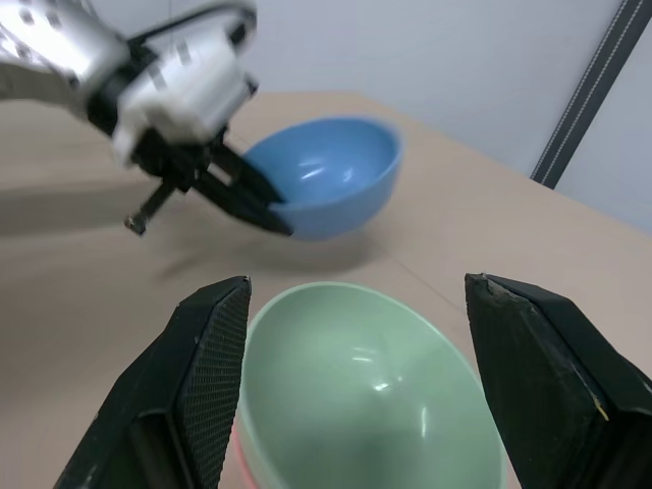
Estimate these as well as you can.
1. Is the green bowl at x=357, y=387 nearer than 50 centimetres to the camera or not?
Yes.
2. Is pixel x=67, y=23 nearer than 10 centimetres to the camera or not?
No.
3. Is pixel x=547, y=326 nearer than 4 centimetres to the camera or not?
No.
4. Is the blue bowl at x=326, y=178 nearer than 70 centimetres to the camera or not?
Yes.
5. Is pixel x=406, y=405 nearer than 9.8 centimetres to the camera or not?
No.
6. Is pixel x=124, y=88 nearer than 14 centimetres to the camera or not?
No.
